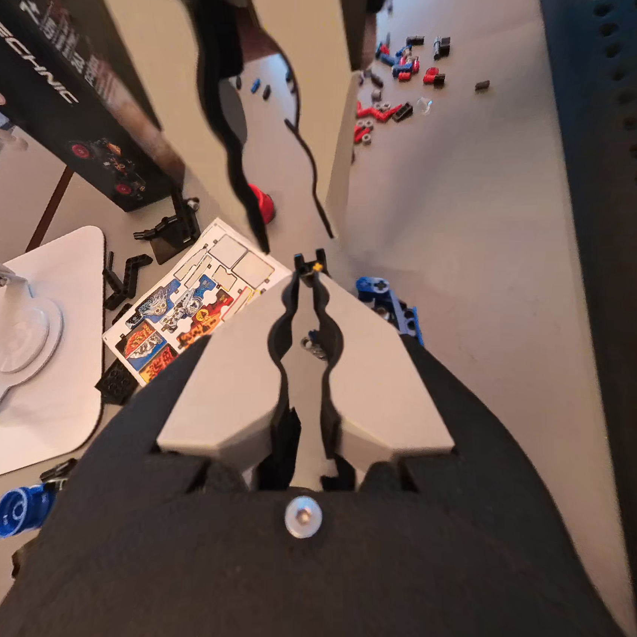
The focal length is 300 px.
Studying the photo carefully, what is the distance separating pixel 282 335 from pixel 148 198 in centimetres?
28.4

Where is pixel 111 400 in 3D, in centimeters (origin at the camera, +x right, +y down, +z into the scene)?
(-16.7, 6.6, 23.6)

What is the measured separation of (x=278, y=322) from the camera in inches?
3.92

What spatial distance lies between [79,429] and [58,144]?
0.231m

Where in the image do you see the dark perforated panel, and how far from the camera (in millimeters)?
(615, 221), 180 millimeters

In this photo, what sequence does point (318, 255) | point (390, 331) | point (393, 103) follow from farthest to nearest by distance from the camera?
point (393, 103) > point (318, 255) > point (390, 331)

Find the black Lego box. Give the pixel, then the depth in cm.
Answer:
[44, 77], 18.9 cm

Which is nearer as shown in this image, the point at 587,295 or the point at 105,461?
the point at 105,461

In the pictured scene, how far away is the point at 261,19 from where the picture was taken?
89mm

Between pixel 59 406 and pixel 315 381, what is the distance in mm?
221

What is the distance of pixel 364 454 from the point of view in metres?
0.069

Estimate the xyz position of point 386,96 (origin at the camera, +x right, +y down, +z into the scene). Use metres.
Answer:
(0.062, -0.205, 0.272)

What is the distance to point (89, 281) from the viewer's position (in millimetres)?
284

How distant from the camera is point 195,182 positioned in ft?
0.978

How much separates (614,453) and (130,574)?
0.213 m

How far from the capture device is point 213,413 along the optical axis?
0.230 feet

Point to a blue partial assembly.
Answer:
(390, 306)

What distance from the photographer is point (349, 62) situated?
9.4 centimetres

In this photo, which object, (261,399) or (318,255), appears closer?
(261,399)

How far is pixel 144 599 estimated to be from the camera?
0.041 meters

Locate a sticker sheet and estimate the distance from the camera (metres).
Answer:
(196, 302), 0.251 metres
